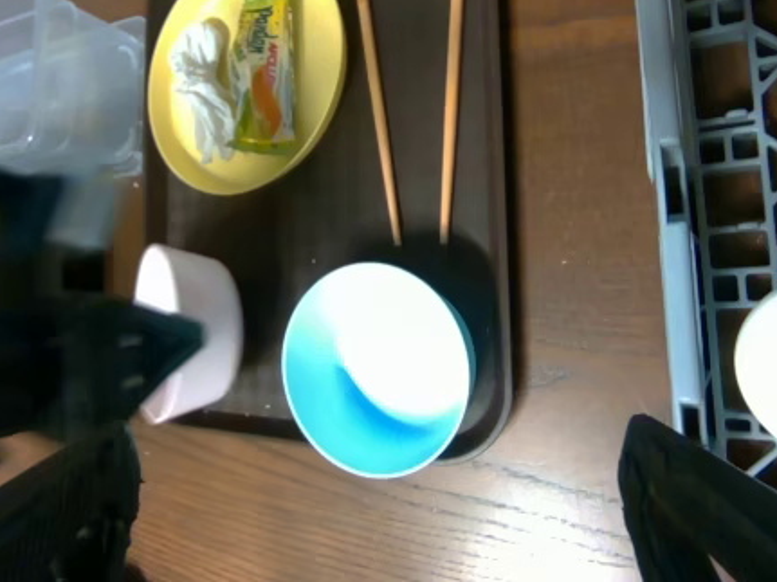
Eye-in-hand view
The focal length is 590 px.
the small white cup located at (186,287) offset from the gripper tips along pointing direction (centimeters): 26.2
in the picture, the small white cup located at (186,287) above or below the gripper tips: above
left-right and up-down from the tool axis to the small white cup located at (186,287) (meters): 0.119 to the left, then 0.105 down
